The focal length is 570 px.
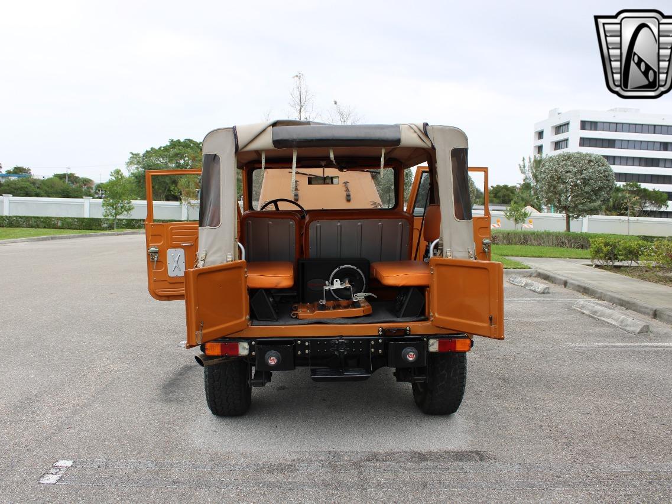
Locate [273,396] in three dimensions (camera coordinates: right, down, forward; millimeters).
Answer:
(-546, 1273, 4995)

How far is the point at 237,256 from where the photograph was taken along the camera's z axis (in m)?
4.32

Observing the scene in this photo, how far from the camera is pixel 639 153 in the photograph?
251 feet

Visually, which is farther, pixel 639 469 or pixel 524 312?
pixel 524 312

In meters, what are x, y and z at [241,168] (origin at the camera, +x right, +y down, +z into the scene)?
(-0.99, -0.88, 5.93)

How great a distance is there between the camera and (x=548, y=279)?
12.9 metres

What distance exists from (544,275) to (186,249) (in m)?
10.1

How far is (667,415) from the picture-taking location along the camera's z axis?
15.1 feet

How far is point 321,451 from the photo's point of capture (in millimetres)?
3850

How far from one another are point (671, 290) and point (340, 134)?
29.3 feet

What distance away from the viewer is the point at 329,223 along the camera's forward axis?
521 centimetres

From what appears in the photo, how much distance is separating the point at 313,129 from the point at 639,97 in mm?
5752

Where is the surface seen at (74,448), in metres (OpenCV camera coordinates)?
(-1.77, 1.33, 3.83)

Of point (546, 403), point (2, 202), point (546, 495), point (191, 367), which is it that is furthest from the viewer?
point (2, 202)

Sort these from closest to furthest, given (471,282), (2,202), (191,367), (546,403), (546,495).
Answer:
(546,495)
(471,282)
(546,403)
(191,367)
(2,202)

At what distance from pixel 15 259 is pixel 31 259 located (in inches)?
16.0

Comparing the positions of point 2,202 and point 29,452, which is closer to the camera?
point 29,452

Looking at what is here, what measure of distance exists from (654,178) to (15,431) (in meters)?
86.2

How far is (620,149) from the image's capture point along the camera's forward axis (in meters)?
77.2

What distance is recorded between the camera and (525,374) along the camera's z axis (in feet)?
18.8

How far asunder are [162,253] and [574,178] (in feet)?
84.5

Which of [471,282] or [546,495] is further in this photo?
[471,282]

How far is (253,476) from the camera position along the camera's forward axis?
3459 millimetres
